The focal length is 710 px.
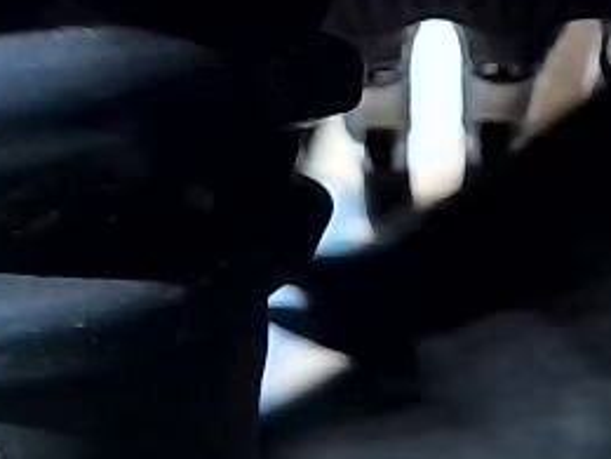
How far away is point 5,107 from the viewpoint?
5.0 cm

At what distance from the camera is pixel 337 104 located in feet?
0.23

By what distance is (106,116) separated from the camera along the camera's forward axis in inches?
2.07

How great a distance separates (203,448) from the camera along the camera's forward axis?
7.0 cm

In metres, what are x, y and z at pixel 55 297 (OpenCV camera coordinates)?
(-0.019, 0.005, 0.058)

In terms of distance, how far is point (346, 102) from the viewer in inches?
2.80

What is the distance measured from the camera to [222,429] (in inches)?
2.81

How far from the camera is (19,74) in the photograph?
5.0 cm

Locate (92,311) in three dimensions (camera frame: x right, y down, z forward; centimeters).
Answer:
(-1.6, 0.7, 5.8)

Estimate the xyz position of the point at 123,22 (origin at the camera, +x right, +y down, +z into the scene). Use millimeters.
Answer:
(-12, -13, 52)

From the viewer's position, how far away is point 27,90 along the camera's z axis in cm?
5.0

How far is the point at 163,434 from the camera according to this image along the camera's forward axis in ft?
0.22
